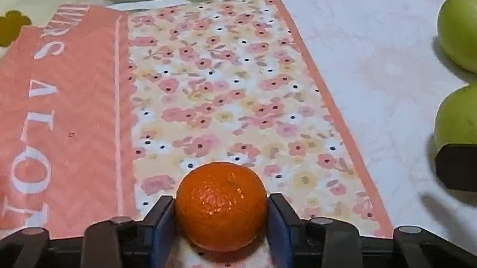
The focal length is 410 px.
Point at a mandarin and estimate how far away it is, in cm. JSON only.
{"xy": [222, 206], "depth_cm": 14.1}
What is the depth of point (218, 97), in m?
0.219
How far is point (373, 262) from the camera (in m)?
0.096
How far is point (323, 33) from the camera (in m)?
0.257
